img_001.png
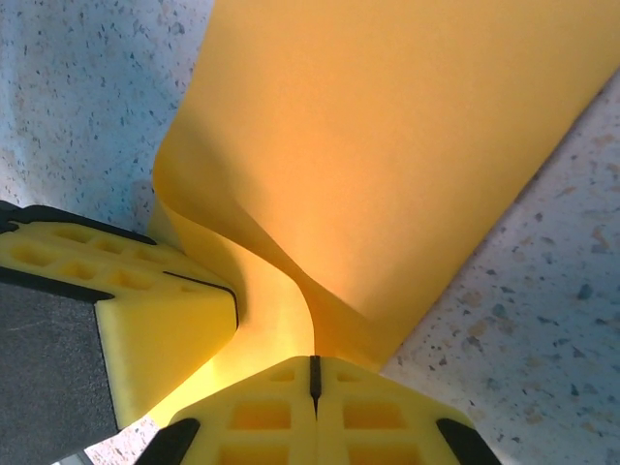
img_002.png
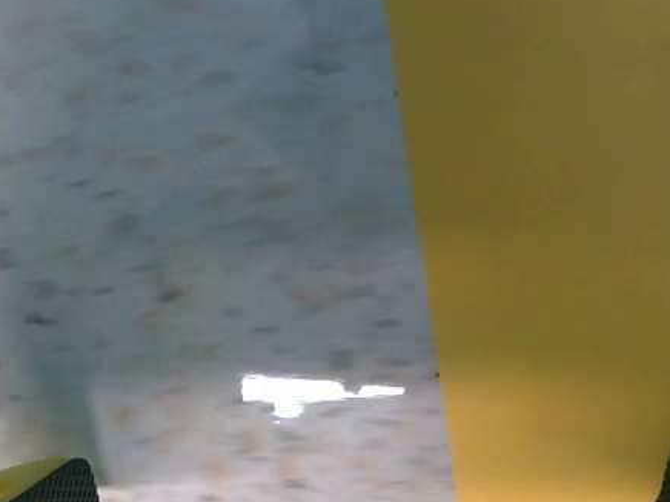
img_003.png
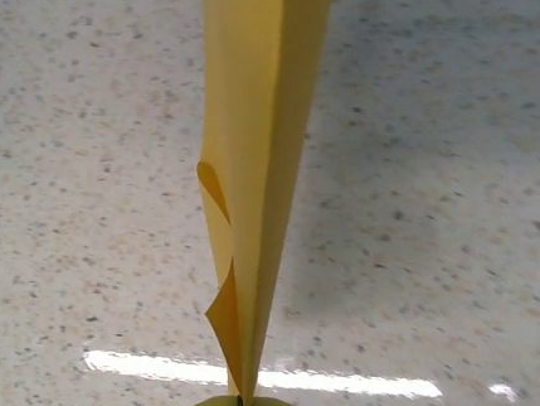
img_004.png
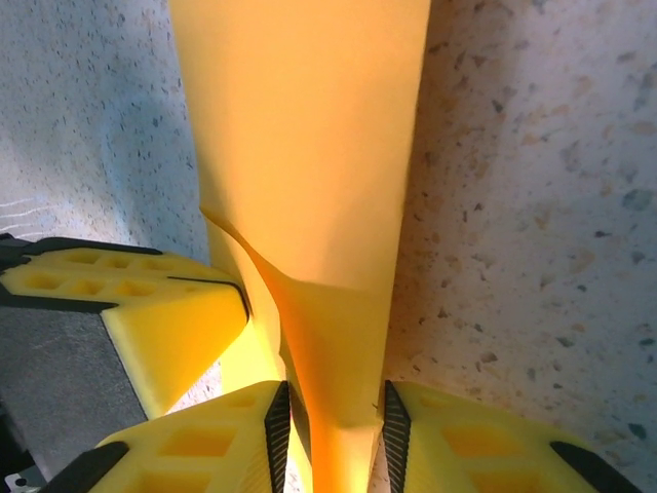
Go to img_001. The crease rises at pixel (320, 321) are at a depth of 10 centimetres.
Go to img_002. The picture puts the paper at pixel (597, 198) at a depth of 8 centimetres.
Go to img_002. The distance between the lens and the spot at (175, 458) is 10 centimetres.
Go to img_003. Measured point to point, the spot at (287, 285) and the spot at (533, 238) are 10 centimetres apart.
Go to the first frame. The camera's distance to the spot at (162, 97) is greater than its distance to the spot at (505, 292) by 4 centimetres.
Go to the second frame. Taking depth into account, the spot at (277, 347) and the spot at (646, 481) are 6 centimetres apart.
